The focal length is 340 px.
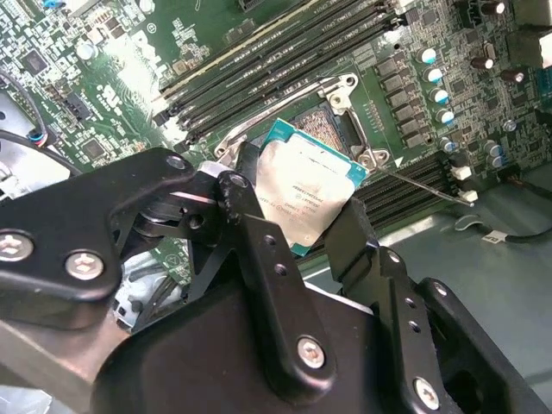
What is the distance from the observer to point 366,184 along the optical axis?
0.25 m

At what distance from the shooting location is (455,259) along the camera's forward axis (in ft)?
0.73

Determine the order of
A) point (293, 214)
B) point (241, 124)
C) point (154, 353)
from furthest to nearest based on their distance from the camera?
point (241, 124), point (293, 214), point (154, 353)

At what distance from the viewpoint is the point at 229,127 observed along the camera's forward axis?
8.78 inches

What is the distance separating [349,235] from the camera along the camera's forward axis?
0.14m

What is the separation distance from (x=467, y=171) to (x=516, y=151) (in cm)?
4.7

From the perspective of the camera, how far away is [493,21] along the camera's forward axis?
19.6cm

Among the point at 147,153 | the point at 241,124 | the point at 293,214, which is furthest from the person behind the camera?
the point at 241,124

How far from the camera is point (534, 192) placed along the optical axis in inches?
8.81

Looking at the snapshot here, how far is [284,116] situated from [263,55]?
0.04 m

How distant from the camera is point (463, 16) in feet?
0.63

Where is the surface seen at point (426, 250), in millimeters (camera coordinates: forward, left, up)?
(241, -107, -33)

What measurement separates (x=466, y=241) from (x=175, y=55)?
8.76 inches

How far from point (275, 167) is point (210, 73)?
0.10 m

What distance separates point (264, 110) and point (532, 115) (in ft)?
0.58

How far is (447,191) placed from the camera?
246mm

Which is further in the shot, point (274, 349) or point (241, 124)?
point (241, 124)

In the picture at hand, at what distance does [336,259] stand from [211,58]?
0.14 m

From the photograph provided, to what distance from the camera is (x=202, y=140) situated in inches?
8.97

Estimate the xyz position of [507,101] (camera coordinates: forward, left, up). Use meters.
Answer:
(0.219, -0.151, 0.067)

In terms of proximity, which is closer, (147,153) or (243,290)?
(243,290)

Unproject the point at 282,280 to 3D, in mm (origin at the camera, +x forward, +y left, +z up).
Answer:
(77, -2, -17)

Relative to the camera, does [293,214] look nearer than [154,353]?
No
